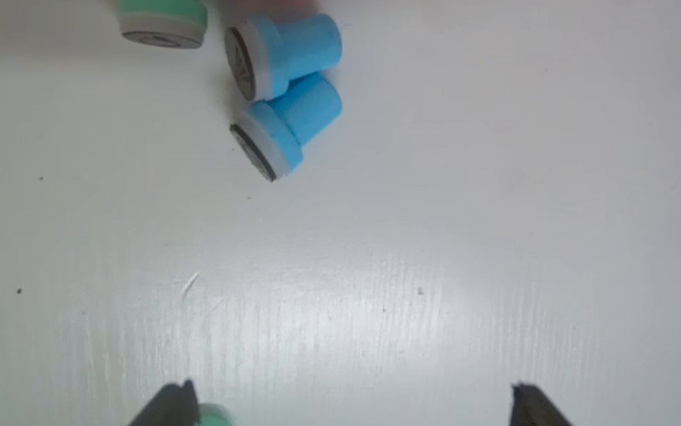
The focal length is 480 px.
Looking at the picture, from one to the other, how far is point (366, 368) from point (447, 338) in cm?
4.0

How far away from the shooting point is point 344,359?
0.722ft

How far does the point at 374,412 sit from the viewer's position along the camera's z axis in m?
0.233

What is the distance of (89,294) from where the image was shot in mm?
182

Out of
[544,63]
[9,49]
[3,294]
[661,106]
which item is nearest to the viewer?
[9,49]

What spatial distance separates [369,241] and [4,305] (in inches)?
5.26

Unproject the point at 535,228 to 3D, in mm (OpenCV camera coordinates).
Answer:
(91, 5, 225)

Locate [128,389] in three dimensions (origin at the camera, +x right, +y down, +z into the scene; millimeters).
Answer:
(-81, 62, 198)

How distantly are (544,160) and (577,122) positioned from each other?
2.2 cm

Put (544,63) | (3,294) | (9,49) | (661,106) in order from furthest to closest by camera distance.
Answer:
(661,106) > (544,63) > (3,294) > (9,49)

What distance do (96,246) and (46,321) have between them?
31mm

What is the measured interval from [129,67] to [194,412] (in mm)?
110

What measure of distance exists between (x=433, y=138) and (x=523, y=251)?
0.072 meters

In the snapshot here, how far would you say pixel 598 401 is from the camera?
10.68 inches

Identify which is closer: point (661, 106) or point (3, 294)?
point (3, 294)

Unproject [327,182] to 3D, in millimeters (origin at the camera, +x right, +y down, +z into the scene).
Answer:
(-5, -12, 192)

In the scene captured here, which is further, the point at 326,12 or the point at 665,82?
the point at 665,82

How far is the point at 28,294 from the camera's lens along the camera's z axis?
17.7 cm

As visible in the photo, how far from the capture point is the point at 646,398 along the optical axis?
28.1 cm

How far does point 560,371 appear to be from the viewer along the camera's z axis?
25.7 centimetres

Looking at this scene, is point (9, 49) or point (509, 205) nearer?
point (9, 49)

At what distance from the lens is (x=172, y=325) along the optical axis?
19.4 centimetres

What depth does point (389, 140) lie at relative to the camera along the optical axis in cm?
19.3
